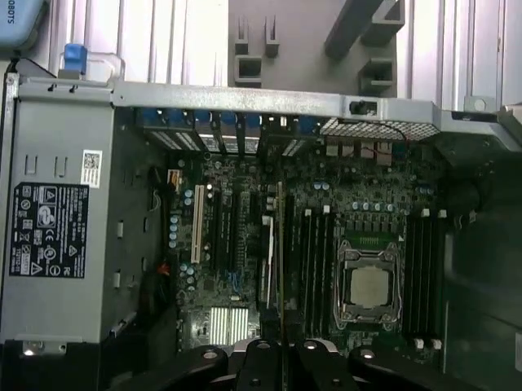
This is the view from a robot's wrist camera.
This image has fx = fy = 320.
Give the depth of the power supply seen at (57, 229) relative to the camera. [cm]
21.8 cm

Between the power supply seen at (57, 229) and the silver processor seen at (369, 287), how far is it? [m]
0.311 m

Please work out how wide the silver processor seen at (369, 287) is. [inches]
1.7 in

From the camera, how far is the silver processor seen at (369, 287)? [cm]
36.6 cm

